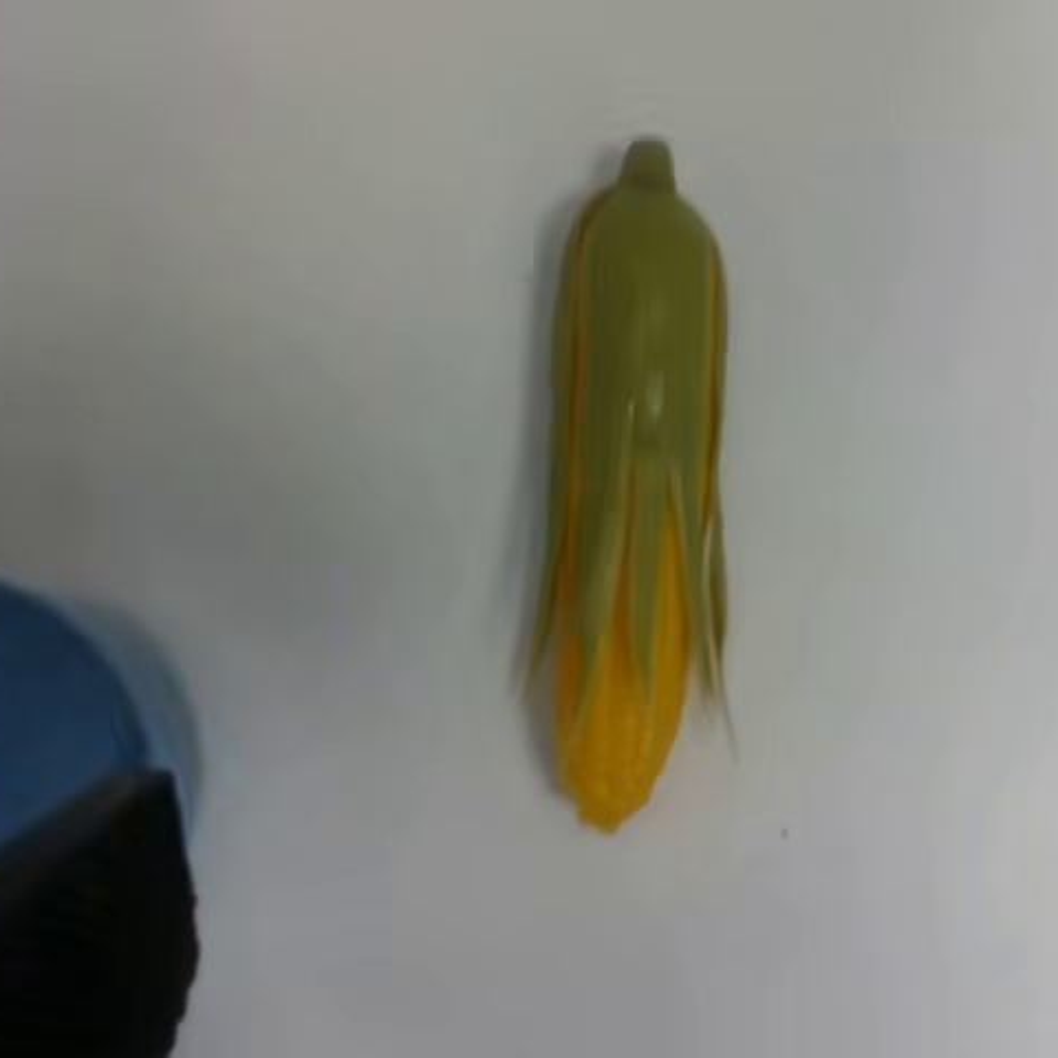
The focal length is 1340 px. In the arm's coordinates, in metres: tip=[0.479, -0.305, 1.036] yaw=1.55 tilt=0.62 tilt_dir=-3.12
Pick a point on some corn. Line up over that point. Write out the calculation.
Corn: pixel (635, 463)
Going straight down, the gripper lands at: (680, 843)
Offset right in the picture ~ -0.012 m
Offset up in the picture ~ 0.102 m
Picture right, in the arm's axes = (cos(yaw), sin(yaw)) = (cos(1.55), sin(1.55)) = (0.021, 1.000)
Picture up, in the arm's axes = (-sin(yaw), cos(yaw)) = (-1.000, 0.021)
Move = offset right * picture right + offset up * picture up = -0.012 * (0.021, 1.000) + 0.102 * (-1.000, 0.021) = (-0.102, -0.010) m
New position = tip + move = (0.479, -0.305) + (-0.102, -0.010) = (0.377, -0.315) m
Distance to move = sqrt((-0.102)**2 + (-0.010)**2) = 0.102 m
Already lined up (within 0.02 m)? 0.102 >= 0.02, so no
